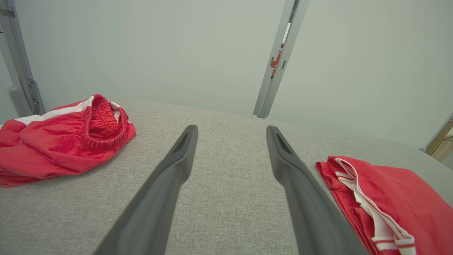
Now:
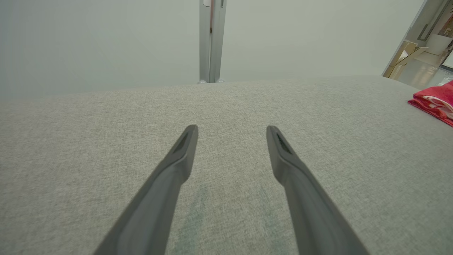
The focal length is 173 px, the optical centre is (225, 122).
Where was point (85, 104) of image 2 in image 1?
[200, 114]
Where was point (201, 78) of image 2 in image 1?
[254, 113]
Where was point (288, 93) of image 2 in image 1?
[316, 137]
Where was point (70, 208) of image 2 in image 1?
[207, 154]
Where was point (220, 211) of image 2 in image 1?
[265, 173]
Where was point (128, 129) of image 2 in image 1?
[224, 131]
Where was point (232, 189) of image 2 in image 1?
[271, 168]
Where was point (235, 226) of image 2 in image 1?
[271, 180]
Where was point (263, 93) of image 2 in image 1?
[298, 133]
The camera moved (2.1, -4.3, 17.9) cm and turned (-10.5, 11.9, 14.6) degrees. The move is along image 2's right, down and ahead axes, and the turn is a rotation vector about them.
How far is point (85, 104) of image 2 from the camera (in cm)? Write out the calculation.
In image 1: (200, 114)
Lens distortion: small
Without the rotation = (200, 114) rotated by (10.5, -11.9, -14.6) degrees = (155, 92)
Shift in x = 155 − 85 = 70 px
Pixels from centre = 155 − 225 = -70 px
Depth = (focal length × move right − pixels from centre × move ahead) / shift = (173 × 2.1 − (-70) × 17.9) / 70 = (363.3 − (-1253)) / 70 = 1616.3 / 70 = 23.1 cm
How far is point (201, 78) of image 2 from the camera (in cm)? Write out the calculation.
In image 1: (254, 113)
Lens distortion: small
Without the rotation = (254, 113) rotated by (10.5, -11.9, -14.6) degrees = (211, 78)
Shift in x = 211 − 201 = 10 px
Pixels from centre = 211 − 225 = -14 px
Depth = (focal length × move right − pixels from centre × move ahead) / shift = (173 × 2.1 − (-14) × 17.9) / 10 = (363.3 − (-250.6)) / 10 = 613.9 / 10 = 61.4 cm
